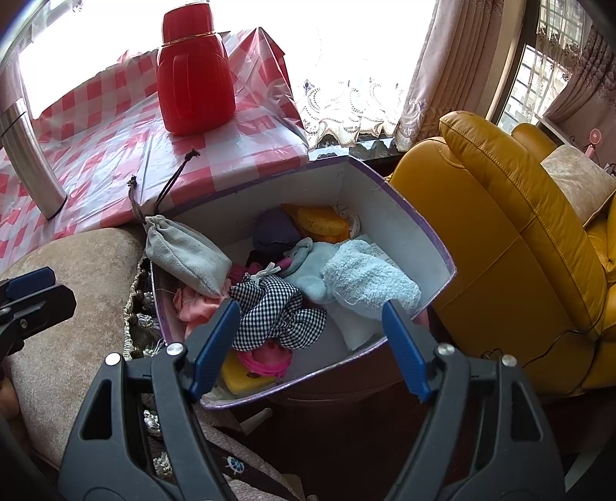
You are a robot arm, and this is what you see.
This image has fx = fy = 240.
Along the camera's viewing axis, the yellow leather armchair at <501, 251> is 384 millimetres out.
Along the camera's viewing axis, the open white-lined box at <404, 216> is 305 millimetres out.
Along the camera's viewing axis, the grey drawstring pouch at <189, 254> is 214 millimetres out.
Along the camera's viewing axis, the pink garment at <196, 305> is 201 millimetres out.
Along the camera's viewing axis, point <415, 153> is 548 millimetres out.
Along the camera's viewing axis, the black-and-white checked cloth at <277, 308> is 229 millimetres out.
